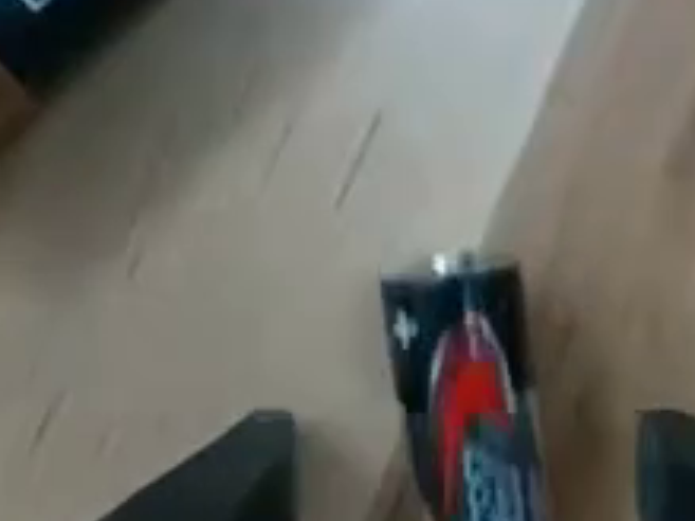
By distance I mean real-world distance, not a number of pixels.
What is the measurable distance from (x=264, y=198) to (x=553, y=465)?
0.036 metres

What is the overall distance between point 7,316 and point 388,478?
3.6 centimetres

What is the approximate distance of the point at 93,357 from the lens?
0.088 meters

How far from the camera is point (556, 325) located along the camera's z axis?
0.306 ft

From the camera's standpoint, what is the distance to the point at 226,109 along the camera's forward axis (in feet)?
0.289

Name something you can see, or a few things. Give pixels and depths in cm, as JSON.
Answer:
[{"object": "slim battery", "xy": [477, 497], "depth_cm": 8.5}]

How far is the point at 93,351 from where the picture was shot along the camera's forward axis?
0.088 m

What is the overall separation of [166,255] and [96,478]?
0.066 feet

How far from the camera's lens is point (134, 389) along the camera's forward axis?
3.50 inches

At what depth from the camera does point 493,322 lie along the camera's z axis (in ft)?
0.281

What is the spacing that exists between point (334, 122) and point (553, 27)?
0.021m

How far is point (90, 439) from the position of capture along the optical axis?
3.50 inches

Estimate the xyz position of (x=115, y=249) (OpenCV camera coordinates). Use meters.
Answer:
(-0.019, -0.001, 0.088)

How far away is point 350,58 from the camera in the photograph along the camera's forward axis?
89 millimetres

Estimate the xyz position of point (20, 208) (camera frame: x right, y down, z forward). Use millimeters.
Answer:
(-27, -4, 87)
